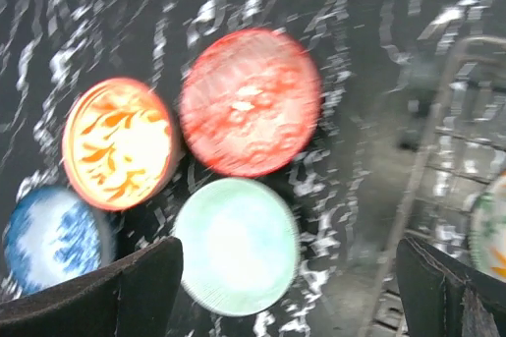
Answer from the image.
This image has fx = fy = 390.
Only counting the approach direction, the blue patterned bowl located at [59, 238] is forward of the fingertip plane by 6.0 inches.
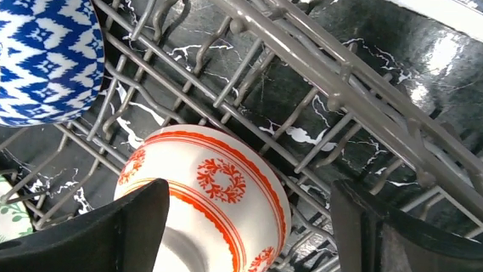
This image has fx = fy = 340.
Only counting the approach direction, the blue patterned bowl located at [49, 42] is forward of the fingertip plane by 2.5 inches.
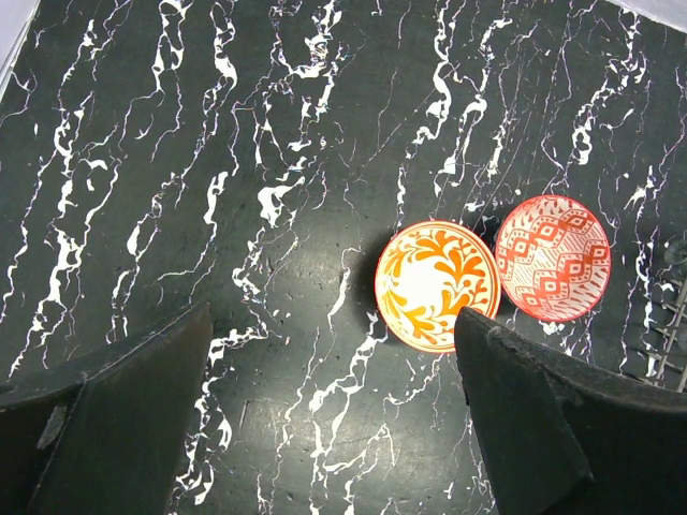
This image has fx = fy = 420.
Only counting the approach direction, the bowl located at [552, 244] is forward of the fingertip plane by 8.2 inches.
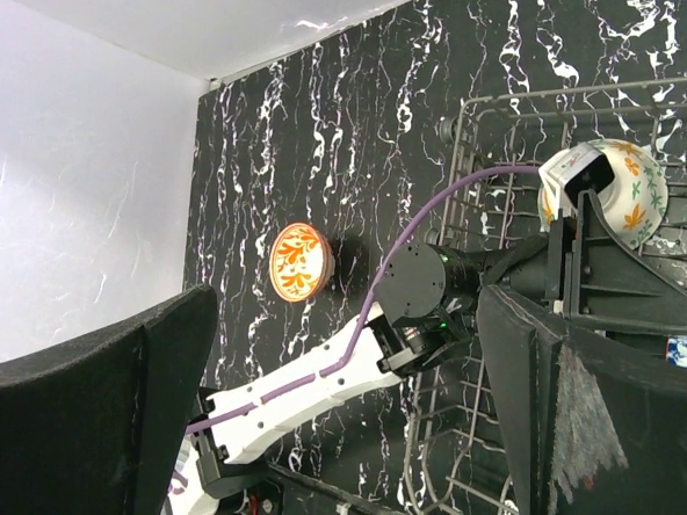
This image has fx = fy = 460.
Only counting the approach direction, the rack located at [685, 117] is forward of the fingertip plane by 10.8 inches.
